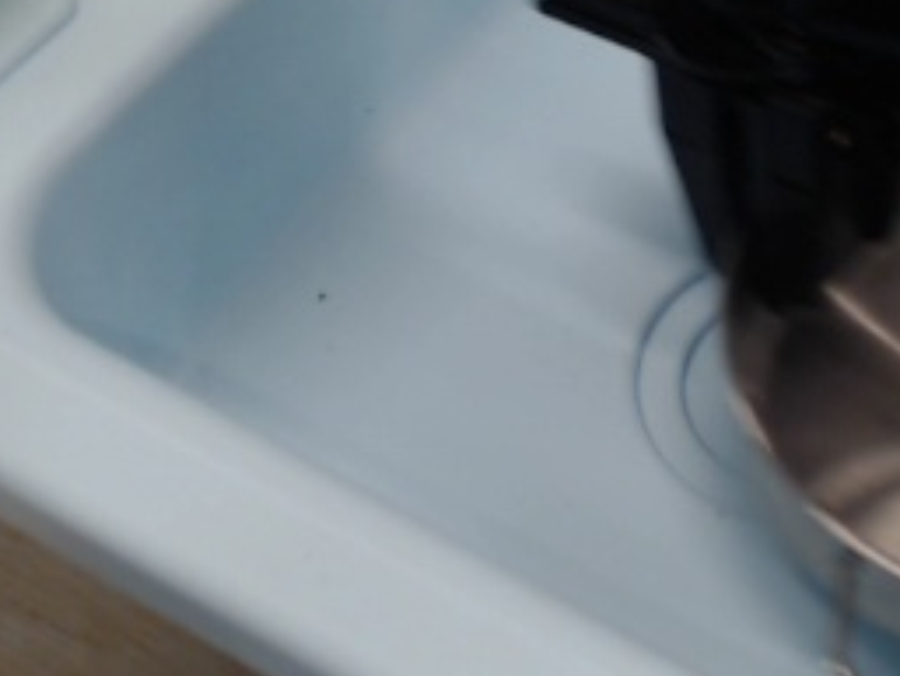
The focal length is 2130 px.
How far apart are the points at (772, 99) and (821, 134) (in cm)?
1.0
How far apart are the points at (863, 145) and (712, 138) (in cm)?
2.7
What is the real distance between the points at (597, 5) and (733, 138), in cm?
3.3
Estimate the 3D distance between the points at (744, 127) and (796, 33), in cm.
1.9
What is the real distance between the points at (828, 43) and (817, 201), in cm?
2.5
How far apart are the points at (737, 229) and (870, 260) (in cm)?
2.3
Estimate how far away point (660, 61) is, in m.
0.332
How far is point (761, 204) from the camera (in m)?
0.353
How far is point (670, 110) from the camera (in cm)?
33.7
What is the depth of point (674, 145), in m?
0.342
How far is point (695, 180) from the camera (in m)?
0.345
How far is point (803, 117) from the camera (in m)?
0.316
